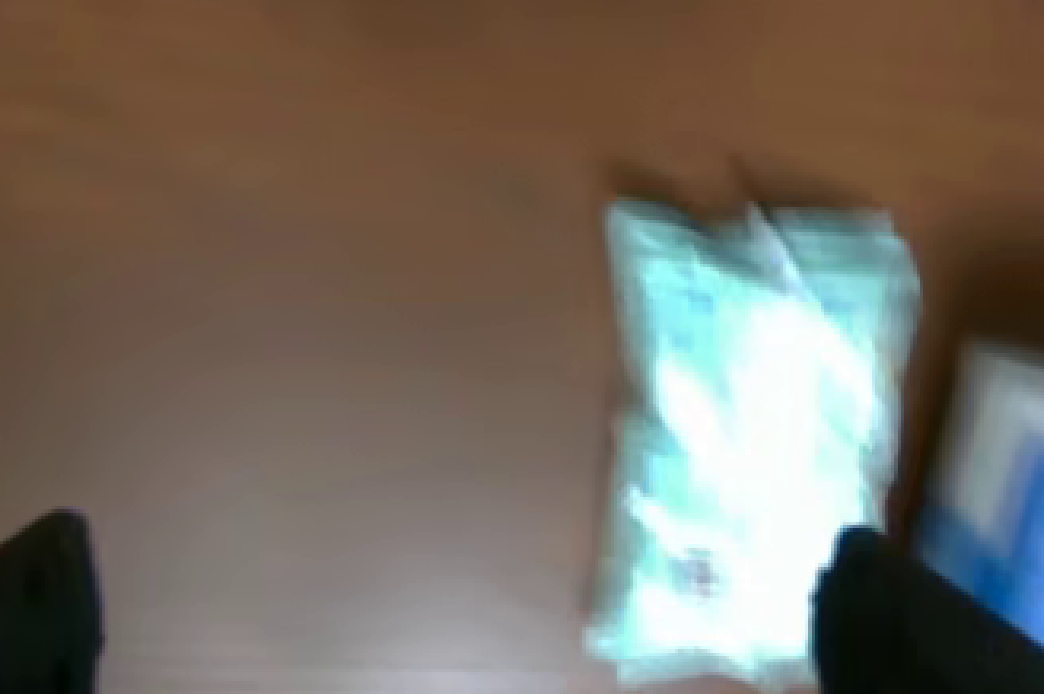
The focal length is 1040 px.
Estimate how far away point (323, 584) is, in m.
0.315
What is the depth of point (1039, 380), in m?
0.285
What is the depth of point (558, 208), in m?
0.323
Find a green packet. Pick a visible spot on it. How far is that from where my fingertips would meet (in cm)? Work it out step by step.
Where the fingertips would meet: at (462, 581), depth ~ 9.5 cm
Green packet: at (765, 297), depth ~ 31.5 cm
Ahead = object depth - fingertip depth = 31.5 - 9.5 = 22.0 cm
Right of the fingertips ~ 9.0 cm
Down from the fingertips ~ -0.9 cm
Total distance = sqrt(ahead**2 + right**2 + down**2) = sqrt(22.0**2 + 9.0**2 + (-0.9)**2) = 23.8 cm
